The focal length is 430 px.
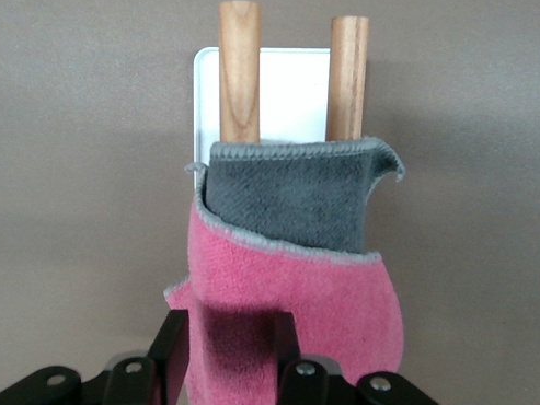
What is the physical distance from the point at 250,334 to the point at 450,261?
0.607 ft

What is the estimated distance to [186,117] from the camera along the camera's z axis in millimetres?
273

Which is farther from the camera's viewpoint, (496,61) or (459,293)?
(459,293)

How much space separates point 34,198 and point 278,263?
206mm

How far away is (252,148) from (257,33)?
0.04 metres

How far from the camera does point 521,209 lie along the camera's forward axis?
0.29 meters

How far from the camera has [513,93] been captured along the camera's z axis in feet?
0.89

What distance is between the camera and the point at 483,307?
0.997 feet

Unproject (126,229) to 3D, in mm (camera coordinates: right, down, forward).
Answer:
(-99, 18, 289)

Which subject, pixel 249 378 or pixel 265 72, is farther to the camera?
pixel 265 72

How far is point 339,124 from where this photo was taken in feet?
0.57

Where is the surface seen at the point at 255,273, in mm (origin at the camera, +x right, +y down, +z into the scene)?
(-6, 27, 161)

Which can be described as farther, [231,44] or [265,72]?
[265,72]

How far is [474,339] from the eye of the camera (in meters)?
0.31

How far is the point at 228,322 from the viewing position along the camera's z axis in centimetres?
16.6

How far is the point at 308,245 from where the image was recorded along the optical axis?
174 mm

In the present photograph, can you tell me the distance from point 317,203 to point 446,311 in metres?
0.19

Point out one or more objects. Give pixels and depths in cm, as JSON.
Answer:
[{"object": "cloth", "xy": [308, 290], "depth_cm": 17.2}]
